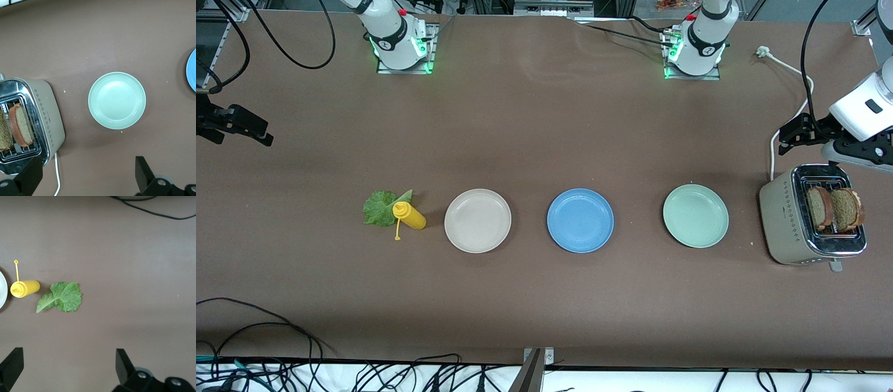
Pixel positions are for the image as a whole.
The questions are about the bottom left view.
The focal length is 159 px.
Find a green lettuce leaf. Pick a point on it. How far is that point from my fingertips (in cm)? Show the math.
Where the fingertips would meet: at (71, 352), depth ≈ 16.4 cm
Green lettuce leaf: at (62, 297), depth ≈ 56.8 cm
Forward = object depth − fingertip depth = 56.8 − 16.4 = 40.4 cm
Right of the fingertips ≈ -5.8 cm
Down from the fingertips ≈ -5.0 cm
Total distance = √(forward² + right² + down²) = √(40.4² + (-5.8)² + (-5.0)²) = 41.1 cm
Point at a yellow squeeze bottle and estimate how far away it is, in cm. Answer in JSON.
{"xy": [25, 288], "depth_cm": 44.7}
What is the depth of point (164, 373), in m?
0.618
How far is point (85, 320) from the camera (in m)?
0.598
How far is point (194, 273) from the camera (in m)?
0.572
